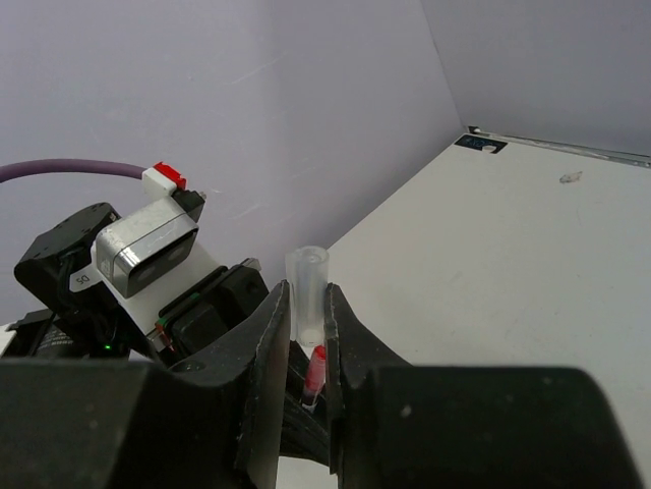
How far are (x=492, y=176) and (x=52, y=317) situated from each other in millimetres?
649

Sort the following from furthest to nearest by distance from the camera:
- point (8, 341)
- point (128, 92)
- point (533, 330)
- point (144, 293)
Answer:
1. point (128, 92)
2. point (533, 330)
3. point (8, 341)
4. point (144, 293)

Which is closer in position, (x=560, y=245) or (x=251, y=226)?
(x=560, y=245)

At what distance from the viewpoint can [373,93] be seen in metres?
0.737

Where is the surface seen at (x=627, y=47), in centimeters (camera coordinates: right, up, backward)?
(38.5, 25.9, -50.4)

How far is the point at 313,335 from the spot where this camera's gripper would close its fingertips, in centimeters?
1.8

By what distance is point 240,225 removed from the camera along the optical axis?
72.0 centimetres

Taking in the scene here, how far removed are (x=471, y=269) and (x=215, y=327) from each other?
0.442 m

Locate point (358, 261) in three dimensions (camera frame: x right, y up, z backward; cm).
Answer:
(5.7, -1.9, -69.9)

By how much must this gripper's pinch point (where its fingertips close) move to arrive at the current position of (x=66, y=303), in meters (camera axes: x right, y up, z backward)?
(-0.159, -0.017, -0.102)

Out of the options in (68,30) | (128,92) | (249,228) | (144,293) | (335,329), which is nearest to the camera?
(335,329)

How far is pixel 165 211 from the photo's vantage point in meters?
0.193

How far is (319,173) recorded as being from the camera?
0.751 m

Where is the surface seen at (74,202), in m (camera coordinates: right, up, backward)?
(-0.372, 0.072, -0.585)

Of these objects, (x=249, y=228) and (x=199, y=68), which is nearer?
(x=199, y=68)

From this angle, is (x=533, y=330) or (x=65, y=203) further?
(x=65, y=203)

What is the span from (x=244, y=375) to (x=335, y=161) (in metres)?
0.714

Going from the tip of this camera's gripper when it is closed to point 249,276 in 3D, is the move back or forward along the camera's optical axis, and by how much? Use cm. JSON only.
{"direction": "forward", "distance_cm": 8.2}

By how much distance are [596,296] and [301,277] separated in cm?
44.7

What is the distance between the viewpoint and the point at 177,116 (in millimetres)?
608

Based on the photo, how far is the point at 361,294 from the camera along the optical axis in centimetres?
63.8

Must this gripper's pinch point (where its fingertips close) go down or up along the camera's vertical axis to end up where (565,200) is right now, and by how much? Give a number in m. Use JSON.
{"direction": "up", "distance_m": 0.089}

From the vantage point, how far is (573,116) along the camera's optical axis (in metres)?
0.628

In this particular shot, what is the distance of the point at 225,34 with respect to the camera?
0.594 metres

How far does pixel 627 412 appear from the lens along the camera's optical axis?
1.192 ft

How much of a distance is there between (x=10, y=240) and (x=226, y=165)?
330 millimetres

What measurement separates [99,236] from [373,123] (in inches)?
25.94
